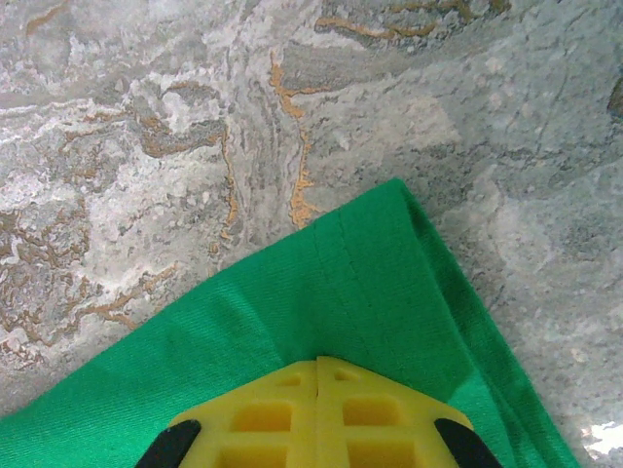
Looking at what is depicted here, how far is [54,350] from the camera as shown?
11.7 centimetres

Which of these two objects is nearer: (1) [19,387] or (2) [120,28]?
(2) [120,28]

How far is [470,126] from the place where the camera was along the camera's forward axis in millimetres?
82

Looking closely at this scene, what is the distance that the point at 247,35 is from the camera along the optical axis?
0.302ft

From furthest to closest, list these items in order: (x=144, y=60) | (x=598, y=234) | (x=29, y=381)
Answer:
(x=29, y=381) → (x=144, y=60) → (x=598, y=234)

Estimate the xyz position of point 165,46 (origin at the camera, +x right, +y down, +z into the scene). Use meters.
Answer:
(-0.038, -0.049, 0.098)

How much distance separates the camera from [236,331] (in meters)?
0.094

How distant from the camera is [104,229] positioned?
0.355 ft

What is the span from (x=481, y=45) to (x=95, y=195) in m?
0.106

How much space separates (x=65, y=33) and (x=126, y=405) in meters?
0.104

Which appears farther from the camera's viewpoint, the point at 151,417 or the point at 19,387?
the point at 19,387

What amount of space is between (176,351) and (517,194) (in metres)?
0.090

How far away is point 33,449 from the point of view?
0.112 meters

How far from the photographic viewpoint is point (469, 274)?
0.280 feet

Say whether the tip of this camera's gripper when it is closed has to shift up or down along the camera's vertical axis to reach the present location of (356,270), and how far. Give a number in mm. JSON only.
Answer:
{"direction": "up", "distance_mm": 27}

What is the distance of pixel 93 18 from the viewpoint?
0.102 meters

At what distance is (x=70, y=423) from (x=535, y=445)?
0.120 meters

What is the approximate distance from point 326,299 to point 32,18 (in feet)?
0.373

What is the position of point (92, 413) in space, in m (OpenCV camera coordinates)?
(-0.061, 0.050, 0.104)

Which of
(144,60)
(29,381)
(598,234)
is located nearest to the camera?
(598,234)

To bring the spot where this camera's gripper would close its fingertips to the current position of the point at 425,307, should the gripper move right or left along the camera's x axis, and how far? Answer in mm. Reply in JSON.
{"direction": "right", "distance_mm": 23}

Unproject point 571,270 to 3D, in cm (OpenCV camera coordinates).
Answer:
(5.5, 0.8, 8.0)

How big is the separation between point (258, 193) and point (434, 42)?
0.053 metres

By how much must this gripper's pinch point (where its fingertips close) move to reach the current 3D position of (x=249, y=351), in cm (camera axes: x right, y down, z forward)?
(-1.7, -0.6, 0.1)

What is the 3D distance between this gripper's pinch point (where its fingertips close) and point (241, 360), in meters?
0.019

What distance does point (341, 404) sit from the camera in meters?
0.070

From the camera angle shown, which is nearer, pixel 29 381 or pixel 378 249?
pixel 378 249
